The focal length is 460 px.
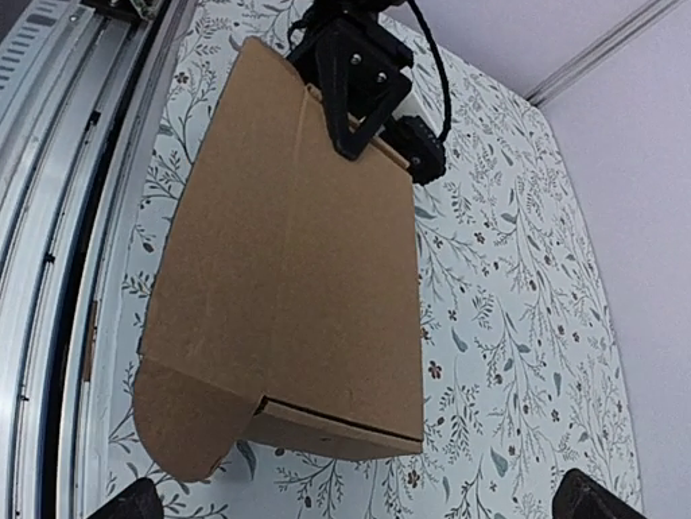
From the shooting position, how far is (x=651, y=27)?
0.675 metres

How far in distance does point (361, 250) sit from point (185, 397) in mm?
117

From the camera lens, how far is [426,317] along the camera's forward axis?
0.436m

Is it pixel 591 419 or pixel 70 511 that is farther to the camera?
pixel 591 419

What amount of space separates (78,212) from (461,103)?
570 millimetres

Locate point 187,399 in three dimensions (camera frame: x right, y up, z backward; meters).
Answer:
(-0.049, -0.044, -0.133)

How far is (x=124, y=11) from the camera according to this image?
374mm

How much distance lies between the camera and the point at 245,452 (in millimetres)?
290

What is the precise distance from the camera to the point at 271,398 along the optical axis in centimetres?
15.3

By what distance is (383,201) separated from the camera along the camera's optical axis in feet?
0.833

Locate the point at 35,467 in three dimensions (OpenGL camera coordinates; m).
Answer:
(-0.185, -0.122, -0.211)

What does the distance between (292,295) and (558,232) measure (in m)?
0.616

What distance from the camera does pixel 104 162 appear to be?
0.323 meters

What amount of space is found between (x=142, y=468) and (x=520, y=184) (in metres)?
0.629

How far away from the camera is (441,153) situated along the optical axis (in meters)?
0.335

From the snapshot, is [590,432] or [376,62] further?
[590,432]
